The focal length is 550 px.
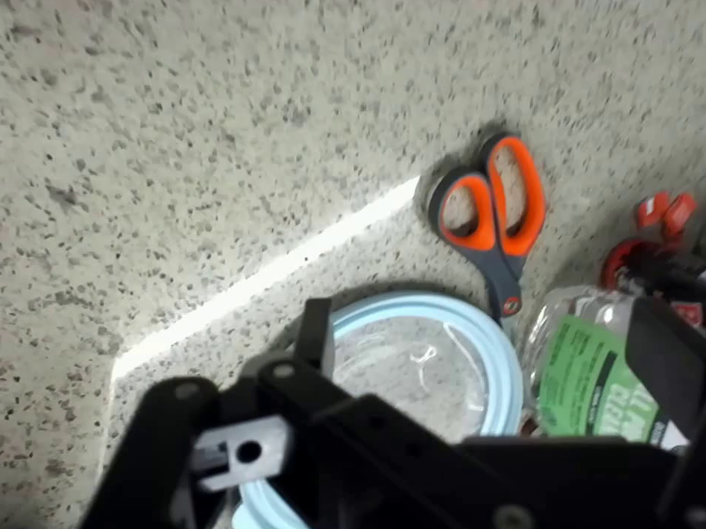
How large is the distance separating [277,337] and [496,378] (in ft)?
0.524

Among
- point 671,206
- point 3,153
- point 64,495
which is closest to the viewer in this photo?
point 3,153

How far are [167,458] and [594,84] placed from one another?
0.324 m

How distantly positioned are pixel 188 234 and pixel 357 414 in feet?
0.628

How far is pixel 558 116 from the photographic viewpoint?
1.057ft

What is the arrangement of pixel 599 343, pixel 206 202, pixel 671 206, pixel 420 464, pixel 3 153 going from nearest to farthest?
pixel 420 464, pixel 3 153, pixel 206 202, pixel 599 343, pixel 671 206

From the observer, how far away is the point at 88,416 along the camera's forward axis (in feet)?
0.905

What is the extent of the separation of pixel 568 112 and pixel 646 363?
219 millimetres

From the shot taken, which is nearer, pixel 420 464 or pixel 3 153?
pixel 420 464

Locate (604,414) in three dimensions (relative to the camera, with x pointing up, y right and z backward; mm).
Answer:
(-89, 149, -316)

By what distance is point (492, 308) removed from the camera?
347 millimetres

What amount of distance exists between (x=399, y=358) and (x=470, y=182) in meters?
0.115

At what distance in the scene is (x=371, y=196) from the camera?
29.2 centimetres

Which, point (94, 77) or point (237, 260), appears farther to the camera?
point (237, 260)

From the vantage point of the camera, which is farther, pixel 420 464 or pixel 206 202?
pixel 206 202

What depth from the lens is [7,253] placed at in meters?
0.239

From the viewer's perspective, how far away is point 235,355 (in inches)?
11.55

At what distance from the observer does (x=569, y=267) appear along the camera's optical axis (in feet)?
1.201

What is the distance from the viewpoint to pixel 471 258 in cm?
31.6

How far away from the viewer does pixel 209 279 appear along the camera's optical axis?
0.274 metres

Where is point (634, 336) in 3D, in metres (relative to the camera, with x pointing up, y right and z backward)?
(-0.021, 0.081, -0.154)

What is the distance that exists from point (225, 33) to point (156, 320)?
137 mm

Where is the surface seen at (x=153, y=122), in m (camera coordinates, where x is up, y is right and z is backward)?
(0.062, -0.086, -0.243)
